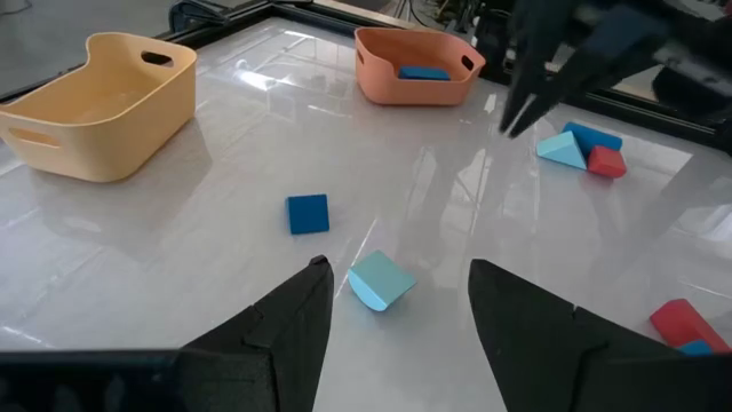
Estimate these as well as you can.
If a sensor reports each object's distance from the lens in meters, which reading would be higher, the small mint block at pixel [557, 148] or the blue block at pixel [380, 280]? Answer: the small mint block
If the lens is focused on the small mint block at pixel [557, 148], should I tell the photographer to turn the focus farther or nearer to sharpen the blue block at pixel [380, 280]? Answer: nearer
Suppose a tracker confused the two and placed the small mint block at pixel [557, 148] at the blue block at pixel [380, 280]'s location. In the image, is its error toward the left or right? Answer: left
Say someone nudges the orange bin at pixel [87, 126] straight toward the middle of the picture. Would it slide left or right? Answer: right
If the small mint block at pixel [557, 148] and the blue block at pixel [380, 280] swapped places, would the small mint block at pixel [557, 148] end up farther right in the picture? Answer: no
If this photo were printed on thin paper and viewed from the printed side, on which side would the orange bin at pixel [87, 126] be: right or left? Answer: left
